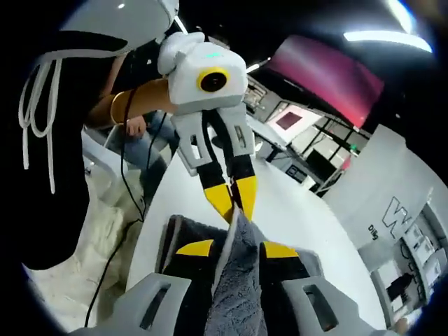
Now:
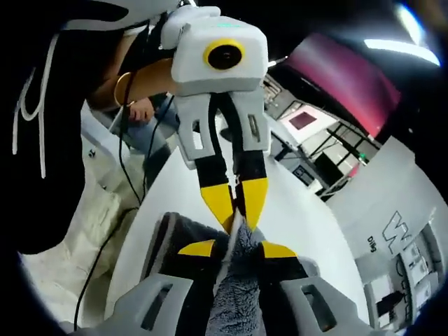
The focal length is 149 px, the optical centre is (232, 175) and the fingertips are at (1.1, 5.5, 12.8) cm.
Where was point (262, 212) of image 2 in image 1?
[255, 203]
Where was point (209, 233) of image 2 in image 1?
[211, 231]
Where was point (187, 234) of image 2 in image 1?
[192, 233]
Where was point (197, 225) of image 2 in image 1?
[200, 225]
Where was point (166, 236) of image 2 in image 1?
[173, 237]
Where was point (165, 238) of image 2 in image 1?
[173, 238]
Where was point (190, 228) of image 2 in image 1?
[194, 228]
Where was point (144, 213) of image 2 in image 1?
[151, 219]
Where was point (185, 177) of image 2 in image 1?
[184, 183]
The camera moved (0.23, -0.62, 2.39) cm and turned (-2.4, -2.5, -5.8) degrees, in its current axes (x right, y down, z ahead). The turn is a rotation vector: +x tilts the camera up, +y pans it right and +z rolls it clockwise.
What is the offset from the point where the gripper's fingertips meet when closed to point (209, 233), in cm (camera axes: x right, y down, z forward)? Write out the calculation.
In image 1: (211, 231)
Lens distortion: small
Without the rotation = (211, 231) rotated by (2.4, 2.5, 5.8) degrees = (213, 222)
Disparity in y = 222 - 233 = -11 px
Pixels from centre = 222 - 175 = 47 px
Depth = (focal length × move down - pixels from centre × move ahead) / disparity = (149 × (-0.62) - 47 × 2.39) / (-11) = (-92.38 - 112.33) / (-11) = -204.71 / (-11) = 18.6 cm
Right of the camera ≈ -3.1 cm
Down from the camera ≈ 7.7 cm
Offset = (right, down, depth) - fingertips = (-3.1, 7.7, 18.6) - (1.1, 5.5, 12.8) = (-4.2, 2.2, 5.8) cm
Is that point where the fingertips would close? no
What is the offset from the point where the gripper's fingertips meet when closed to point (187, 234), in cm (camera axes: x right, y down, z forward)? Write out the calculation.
In image 1: (192, 233)
Lens distortion: small
Without the rotation = (192, 233) rotated by (2.4, 2.5, 5.8) degrees = (194, 221)
Disparity in y = 221 - 234 = -13 px
Pixels from centre = 221 - 175 = 46 px
Depth = (focal length × move down - pixels from centre × move ahead) / disparity = (149 × (-0.62) - 46 × 2.39) / (-13) = (-92.38 - 109.94) / (-13) = -202.32 / (-13) = 15.6 cm
Right of the camera ≈ -5.1 cm
Down from the camera ≈ 6.7 cm
Offset = (right, down, depth) - fingertips = (-5.1, 6.7, 15.6) - (1.1, 5.5, 12.8) = (-6.2, 1.2, 2.8) cm
Is that point where the fingertips would close? no
